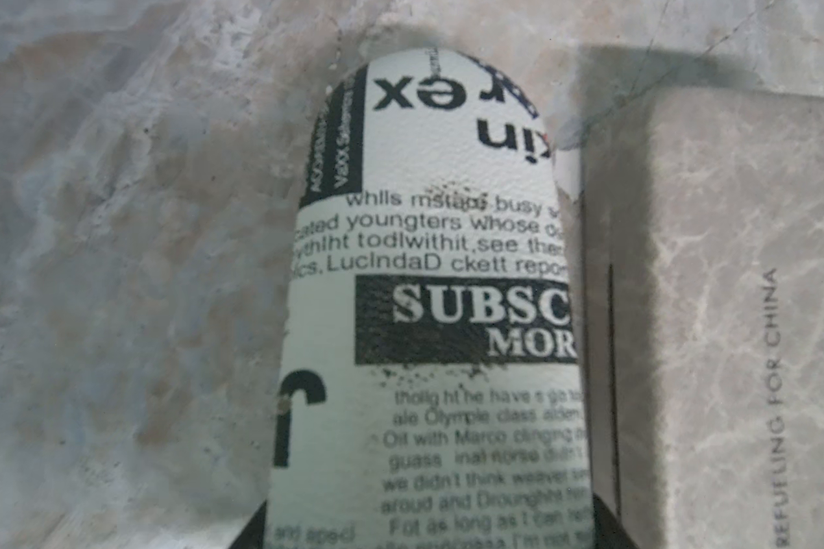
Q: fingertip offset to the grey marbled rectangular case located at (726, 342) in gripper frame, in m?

0.077 right, 0.021 up, 0.031 forward

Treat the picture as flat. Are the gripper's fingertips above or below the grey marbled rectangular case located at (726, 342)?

below

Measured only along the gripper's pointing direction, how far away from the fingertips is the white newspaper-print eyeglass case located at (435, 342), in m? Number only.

0.009

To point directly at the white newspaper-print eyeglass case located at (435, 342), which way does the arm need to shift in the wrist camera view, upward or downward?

up

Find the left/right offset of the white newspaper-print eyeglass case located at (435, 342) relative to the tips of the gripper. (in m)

0.001 right

